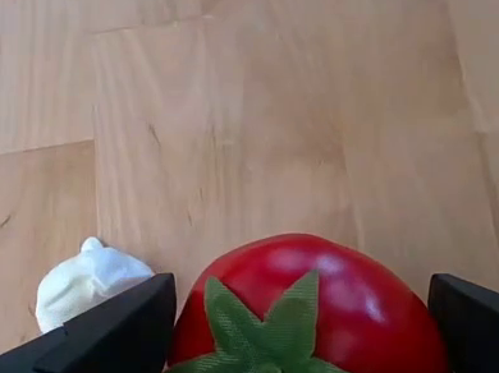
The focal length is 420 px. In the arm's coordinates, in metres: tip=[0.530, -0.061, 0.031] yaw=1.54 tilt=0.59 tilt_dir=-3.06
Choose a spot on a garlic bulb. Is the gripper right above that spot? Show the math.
Garlic bulb: at (87, 282)
Going straight down, the gripper lands at: (305, 299)
Offset right in the image ≈ -0.060 m
Offset up in the image ≈ 0.005 m
Image right, in the arm's axes = (cos(yaw), sin(yaw)) = (cos(1.54), sin(1.54)) = (0.031, 1.000)
Image up, in the arm's axes = (-sin(yaw), cos(yaw)) = (-1.000, 0.031)
Move = offset right · image right + offset up · image up = -0.060 · (0.031, 1.000) + 0.005 · (-1.000, 0.031) = (-0.007, -0.060) m
Goal = tip + move = (0.530, -0.061) + (-0.007, -0.060) = (0.523, -0.121) m
Length of the move = √((-0.007)² + (-0.060)²) = 0.060 m
Lined up (within 0.02 m)? 0.060 ≥ 0.02, so no
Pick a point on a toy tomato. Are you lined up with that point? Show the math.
Toy tomato: at (308, 345)
Going straight down, the gripper lands at: (305, 299)
Offset right in the image ≈ -0.001 m
Offset up in the image ≈ -0.010 m
Image right, in the arm's axes = (cos(yaw), sin(yaw)) = (cos(1.54), sin(1.54)) = (0.031, 1.000)
Image up, in the arm's axes = (-sin(yaw), cos(yaw)) = (-1.000, 0.031)
Move = offset right · image right + offset up · image up = -0.001 · (0.031, 1.000) + (-0.010) · (-1.000, 0.031) = (0.010, -0.001) m
Goal = tip + move = (0.530, -0.061) + (0.010, -0.001) = (0.540, -0.062) m
Length of the move = √(0.010² + (-0.001)²) = 0.010 m
Lined up (within 0.02 m)? 0.010 < 0.02, so yes
